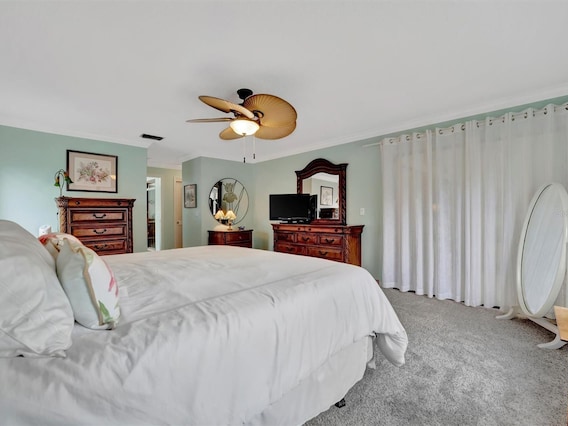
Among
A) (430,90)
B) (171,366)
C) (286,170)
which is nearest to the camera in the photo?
(171,366)

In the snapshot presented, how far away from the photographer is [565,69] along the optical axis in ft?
8.15

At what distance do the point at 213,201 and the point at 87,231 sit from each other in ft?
7.73

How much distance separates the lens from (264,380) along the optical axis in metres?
1.08

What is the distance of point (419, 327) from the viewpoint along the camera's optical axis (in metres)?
2.62

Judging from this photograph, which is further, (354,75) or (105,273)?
(354,75)

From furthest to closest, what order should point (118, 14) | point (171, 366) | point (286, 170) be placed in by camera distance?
point (286, 170)
point (118, 14)
point (171, 366)

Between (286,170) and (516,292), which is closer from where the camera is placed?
(516,292)

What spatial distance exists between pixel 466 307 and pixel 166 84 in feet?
13.1

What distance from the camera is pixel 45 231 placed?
3.09 metres

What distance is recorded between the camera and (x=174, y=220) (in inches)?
263

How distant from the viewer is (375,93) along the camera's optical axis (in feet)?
9.43

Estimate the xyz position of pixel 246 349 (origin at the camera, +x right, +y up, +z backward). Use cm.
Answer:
(-15, -52, -102)

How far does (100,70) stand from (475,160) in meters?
3.97

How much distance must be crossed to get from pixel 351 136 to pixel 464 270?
7.95ft

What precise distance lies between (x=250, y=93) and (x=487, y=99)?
2.60m

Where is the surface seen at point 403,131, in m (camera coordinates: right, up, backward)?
(1.67, 1.15, -3.88)

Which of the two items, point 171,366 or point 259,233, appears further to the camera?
point 259,233

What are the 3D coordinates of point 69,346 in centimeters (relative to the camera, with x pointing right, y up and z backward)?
(-63, -39, -77)

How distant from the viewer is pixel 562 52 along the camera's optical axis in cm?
223

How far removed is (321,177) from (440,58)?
2727 millimetres

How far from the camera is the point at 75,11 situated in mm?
1609

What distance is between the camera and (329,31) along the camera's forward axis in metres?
1.87
